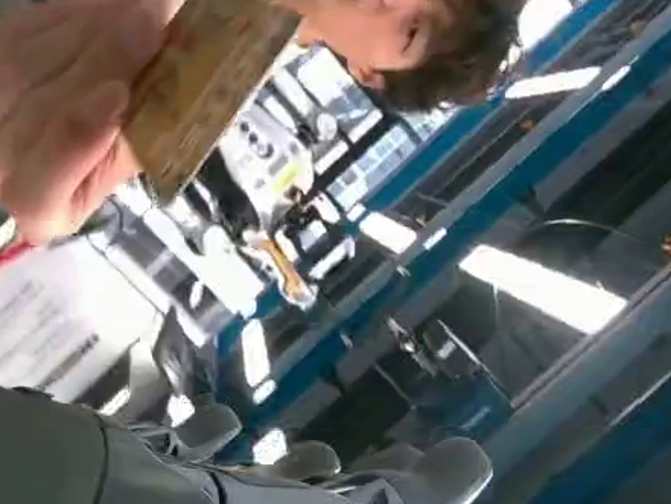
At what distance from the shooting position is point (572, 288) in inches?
105.29

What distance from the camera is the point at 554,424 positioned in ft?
7.664

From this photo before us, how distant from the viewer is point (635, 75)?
393.7 centimetres

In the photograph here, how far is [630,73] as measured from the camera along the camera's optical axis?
3926 mm

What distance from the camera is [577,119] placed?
394.7 cm

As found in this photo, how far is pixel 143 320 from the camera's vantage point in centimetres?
445.3

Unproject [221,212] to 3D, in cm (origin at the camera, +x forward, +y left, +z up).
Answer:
(196.8, 34.3, 11.6)

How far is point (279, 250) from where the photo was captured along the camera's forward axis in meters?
2.038

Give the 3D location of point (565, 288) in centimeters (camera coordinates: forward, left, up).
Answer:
(271.1, -93.4, -15.2)

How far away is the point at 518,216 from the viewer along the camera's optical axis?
4.015 metres

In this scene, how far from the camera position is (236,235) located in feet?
6.517
